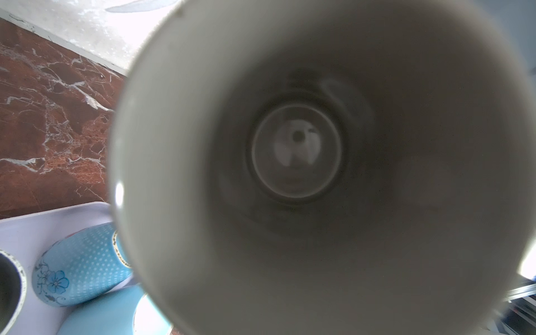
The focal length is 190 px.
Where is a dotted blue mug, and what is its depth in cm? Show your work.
Pixel: (84, 264)
Edge pixels: (65, 238), (91, 298)
Size in pixels = √((91 - 65)² + (298 - 238)²) = 65 px
Real size ≈ 7.3 cm
Depth = focal length × real size / size in pixels = 190 × 7.3 / 65 = 21.3 cm
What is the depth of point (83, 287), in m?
0.21
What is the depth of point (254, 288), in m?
0.06
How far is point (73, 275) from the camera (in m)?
0.20
